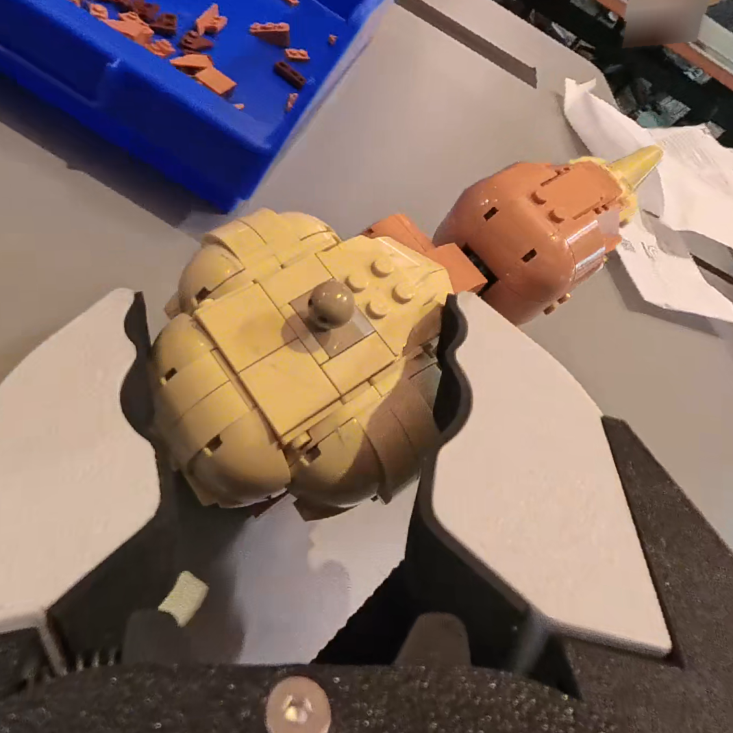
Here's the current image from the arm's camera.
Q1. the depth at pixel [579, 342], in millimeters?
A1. 324

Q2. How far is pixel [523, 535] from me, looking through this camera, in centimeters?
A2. 7.6

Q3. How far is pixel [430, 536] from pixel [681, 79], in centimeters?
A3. 218.4

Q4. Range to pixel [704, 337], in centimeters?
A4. 40.8

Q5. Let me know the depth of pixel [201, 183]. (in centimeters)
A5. 21.7

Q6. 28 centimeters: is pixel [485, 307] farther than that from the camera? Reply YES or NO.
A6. NO

